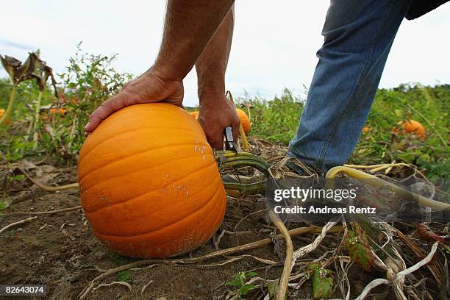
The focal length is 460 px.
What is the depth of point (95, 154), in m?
0.80
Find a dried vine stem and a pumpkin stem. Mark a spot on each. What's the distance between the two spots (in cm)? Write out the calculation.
Dried vine stem: at (46, 186), depth ≈ 116.1 cm
Pumpkin stem: at (241, 160), depth ≈ 90.4 cm
Offset in the image plane ≈ 49.3 cm
Depth offset = 116.1 - 90.4 = 25.7 cm
Straight-line distance = √(offset in the image plane² + depth offset²) = √(49.3² + 25.7²) = 55.6 cm
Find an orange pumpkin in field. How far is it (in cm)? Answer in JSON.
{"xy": [150, 182], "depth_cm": 76.9}
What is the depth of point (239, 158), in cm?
90.5
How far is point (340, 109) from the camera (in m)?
1.09
